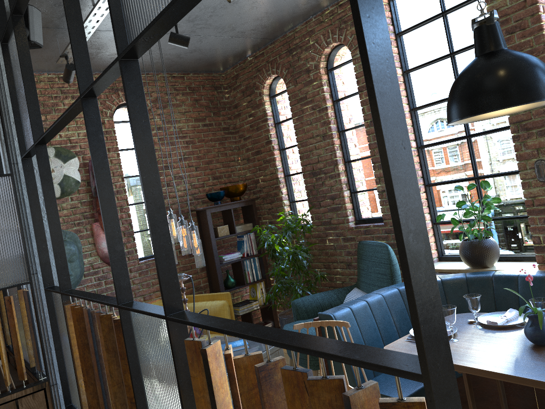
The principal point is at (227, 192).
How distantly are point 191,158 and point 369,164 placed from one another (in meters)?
2.10

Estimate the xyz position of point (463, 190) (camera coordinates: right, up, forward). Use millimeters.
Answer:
(1777, 11, 3542)

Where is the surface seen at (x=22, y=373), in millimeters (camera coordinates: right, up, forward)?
(-1203, -1057, 2747)

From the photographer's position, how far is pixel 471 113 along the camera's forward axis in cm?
224

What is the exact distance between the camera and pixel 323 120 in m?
4.70

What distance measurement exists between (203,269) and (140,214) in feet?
3.18

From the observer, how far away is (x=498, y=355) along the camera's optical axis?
238 centimetres

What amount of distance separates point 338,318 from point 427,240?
267cm

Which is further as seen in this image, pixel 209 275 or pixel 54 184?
pixel 209 275

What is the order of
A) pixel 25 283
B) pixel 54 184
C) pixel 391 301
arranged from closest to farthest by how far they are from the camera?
pixel 25 283
pixel 391 301
pixel 54 184

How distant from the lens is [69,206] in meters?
4.74

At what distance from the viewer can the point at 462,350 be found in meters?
2.52

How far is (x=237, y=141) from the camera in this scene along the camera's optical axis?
19.5 feet

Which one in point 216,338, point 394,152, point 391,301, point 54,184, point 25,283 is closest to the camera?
point 394,152

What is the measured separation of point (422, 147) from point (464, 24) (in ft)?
3.39

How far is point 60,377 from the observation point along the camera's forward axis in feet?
7.63

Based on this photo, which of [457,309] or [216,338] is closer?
[457,309]

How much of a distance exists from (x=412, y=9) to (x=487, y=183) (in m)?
1.63

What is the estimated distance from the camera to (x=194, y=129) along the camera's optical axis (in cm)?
565

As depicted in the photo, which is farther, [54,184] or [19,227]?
[54,184]

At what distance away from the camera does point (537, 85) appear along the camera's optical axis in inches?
83.5

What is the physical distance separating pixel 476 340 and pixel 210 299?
9.28 ft

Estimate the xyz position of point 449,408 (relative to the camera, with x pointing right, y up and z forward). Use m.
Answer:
(0.27, -0.27, 0.58)
